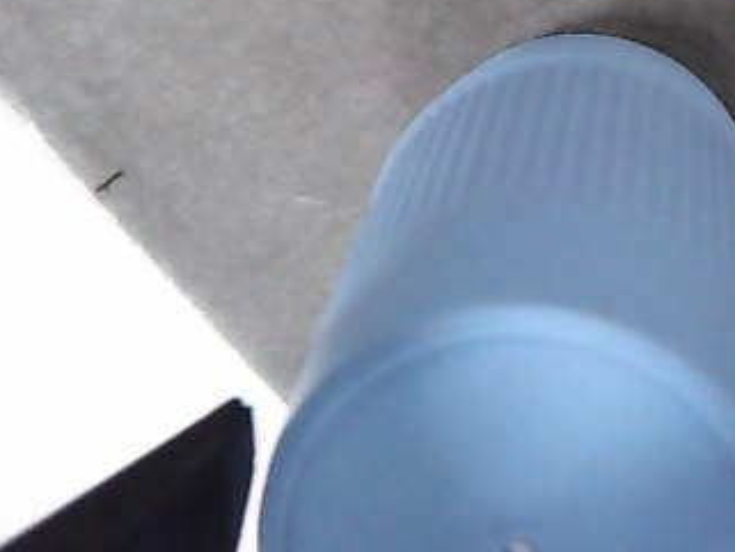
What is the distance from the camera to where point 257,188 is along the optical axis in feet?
0.865

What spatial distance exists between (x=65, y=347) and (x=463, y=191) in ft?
0.624

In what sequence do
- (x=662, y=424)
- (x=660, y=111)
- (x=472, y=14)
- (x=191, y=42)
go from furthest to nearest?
(x=191, y=42) > (x=472, y=14) > (x=660, y=111) > (x=662, y=424)

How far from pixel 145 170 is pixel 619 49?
0.413 ft

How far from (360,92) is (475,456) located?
0.511 ft

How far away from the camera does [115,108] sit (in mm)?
267

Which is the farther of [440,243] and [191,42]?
[191,42]

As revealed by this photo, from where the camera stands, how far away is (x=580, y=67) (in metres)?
0.174

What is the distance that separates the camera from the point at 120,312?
0.933 ft

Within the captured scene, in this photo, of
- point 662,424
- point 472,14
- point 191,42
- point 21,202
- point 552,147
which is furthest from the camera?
point 21,202

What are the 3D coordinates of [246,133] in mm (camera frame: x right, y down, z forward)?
(-30, -35, 260)

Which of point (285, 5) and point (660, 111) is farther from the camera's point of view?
point (285, 5)

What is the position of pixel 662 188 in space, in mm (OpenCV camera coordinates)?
(38, -11, 129)

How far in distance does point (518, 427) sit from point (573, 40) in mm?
132

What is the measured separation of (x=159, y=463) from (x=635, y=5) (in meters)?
0.162

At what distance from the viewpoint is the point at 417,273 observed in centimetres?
11.3

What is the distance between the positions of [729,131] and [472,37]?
70 mm

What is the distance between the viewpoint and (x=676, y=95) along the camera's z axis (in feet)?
0.572

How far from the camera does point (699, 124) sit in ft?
0.535

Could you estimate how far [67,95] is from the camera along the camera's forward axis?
26.9cm

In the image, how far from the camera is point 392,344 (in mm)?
105

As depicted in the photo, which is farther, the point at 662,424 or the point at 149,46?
the point at 149,46

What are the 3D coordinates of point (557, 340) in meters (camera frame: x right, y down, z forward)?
(0.018, 0.006, 0.100)
